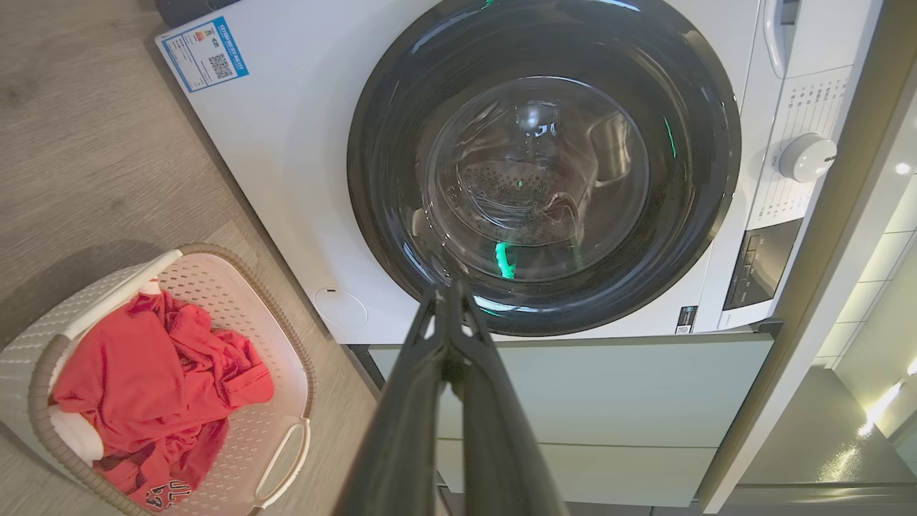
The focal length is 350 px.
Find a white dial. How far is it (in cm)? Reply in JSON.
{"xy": [806, 156], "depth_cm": 40.5}
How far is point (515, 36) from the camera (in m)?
0.350
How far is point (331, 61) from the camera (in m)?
0.413
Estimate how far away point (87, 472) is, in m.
0.244
